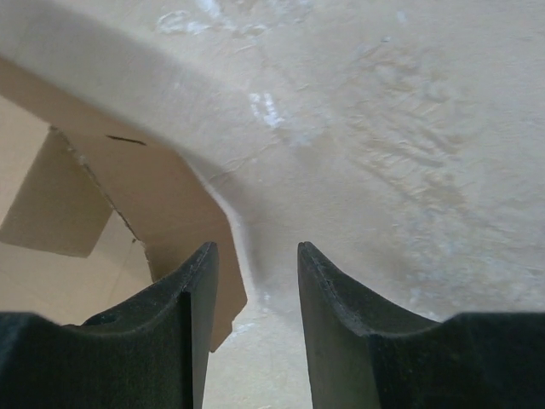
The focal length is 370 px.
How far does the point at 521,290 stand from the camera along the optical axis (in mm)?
191

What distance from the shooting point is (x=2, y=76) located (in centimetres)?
18.9

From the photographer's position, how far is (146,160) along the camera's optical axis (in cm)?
18.3

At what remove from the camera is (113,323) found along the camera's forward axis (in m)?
0.068

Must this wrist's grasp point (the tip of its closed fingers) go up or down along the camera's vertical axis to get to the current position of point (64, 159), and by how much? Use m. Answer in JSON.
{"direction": "up", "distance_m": 0.036}

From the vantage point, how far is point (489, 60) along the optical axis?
0.607 ft

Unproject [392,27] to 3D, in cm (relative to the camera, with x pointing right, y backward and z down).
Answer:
(6.2, -19.3, -9.1)

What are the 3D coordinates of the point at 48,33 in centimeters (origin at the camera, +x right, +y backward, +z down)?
(-14.8, -23.9, -11.3)

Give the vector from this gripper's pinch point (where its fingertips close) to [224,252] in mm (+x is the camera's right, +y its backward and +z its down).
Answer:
(-19, -42, 7)

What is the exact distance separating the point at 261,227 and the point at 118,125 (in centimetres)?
10.7

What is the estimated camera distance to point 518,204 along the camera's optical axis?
18.8cm

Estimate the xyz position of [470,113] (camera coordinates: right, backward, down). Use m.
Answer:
(0.099, -0.189, -0.046)

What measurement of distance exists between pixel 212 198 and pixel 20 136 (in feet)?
0.329

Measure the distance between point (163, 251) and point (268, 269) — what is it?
0.291 ft

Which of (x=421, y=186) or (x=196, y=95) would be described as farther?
(x=196, y=95)

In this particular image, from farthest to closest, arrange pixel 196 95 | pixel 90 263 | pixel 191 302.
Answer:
pixel 90 263 → pixel 196 95 → pixel 191 302

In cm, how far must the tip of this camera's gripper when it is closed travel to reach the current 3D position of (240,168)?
8.0

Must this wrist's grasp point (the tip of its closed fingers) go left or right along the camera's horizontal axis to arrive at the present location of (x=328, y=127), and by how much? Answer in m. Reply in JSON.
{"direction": "right", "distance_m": 0.037}

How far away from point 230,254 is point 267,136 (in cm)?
7.0

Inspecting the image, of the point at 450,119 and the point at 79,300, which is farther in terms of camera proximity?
the point at 79,300

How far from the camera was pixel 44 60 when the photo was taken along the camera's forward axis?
0.792ft

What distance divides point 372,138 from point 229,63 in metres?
0.092

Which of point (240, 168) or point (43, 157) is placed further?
point (240, 168)

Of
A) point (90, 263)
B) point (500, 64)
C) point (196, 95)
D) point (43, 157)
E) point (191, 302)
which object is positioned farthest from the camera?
point (90, 263)

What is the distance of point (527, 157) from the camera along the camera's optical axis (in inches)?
7.28

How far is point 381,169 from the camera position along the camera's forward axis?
0.200 metres

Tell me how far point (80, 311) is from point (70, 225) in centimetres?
10.2
